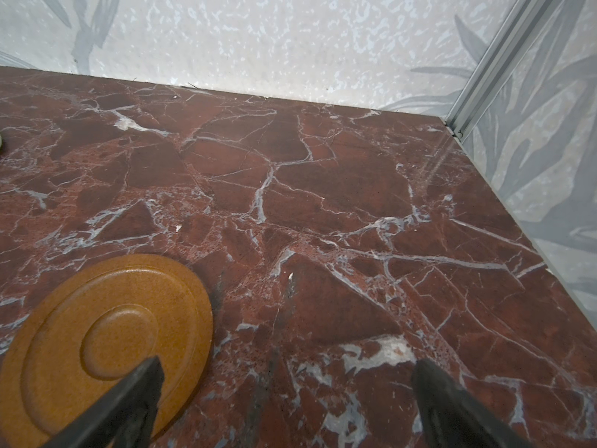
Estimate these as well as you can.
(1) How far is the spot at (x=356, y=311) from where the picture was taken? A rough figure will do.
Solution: 7 in.
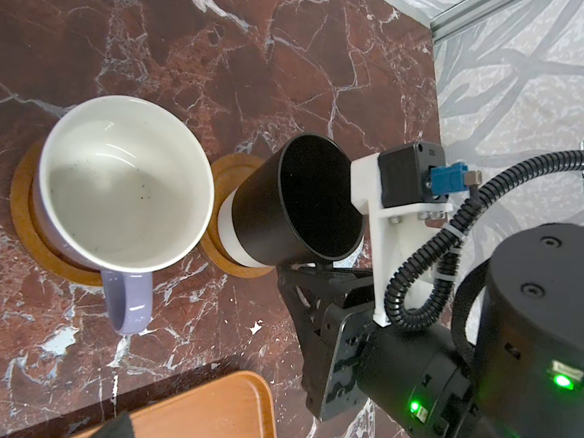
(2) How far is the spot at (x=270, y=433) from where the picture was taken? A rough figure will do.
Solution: 13 in.
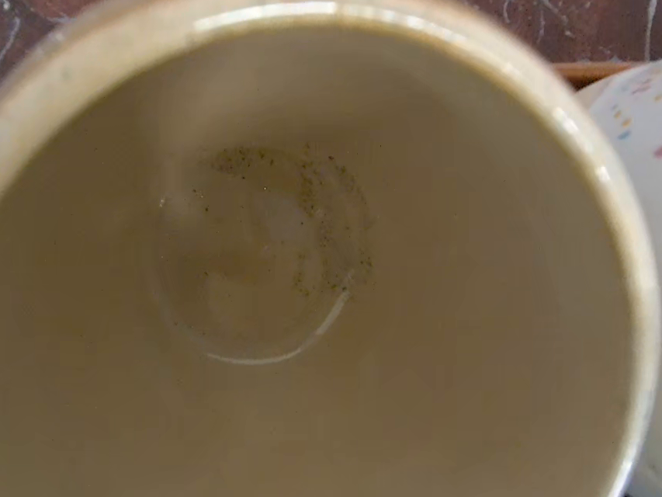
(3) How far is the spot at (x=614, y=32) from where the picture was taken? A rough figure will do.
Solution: 6 in.
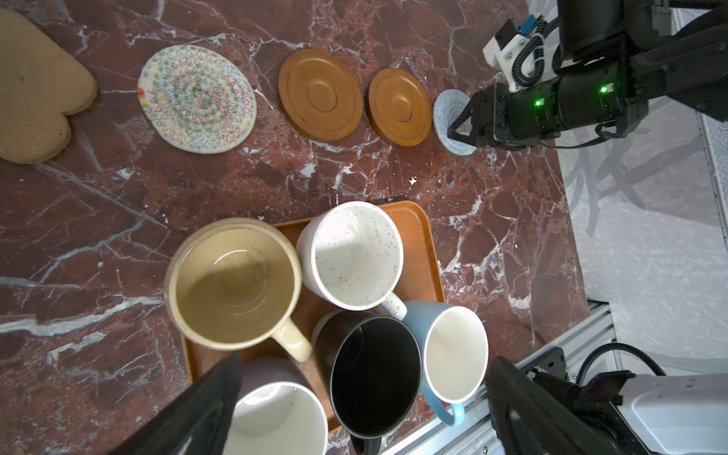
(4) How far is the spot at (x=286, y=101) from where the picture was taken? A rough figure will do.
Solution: 12 in.
